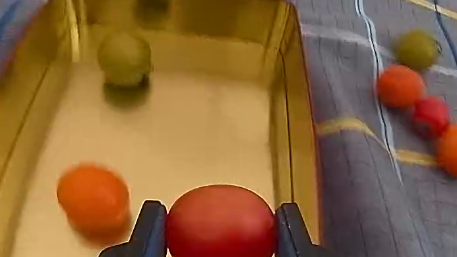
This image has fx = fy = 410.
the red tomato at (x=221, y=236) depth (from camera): 0.105 m
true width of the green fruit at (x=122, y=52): 0.035 m
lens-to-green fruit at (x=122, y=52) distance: 0.259 m
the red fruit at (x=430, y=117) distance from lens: 0.267 m
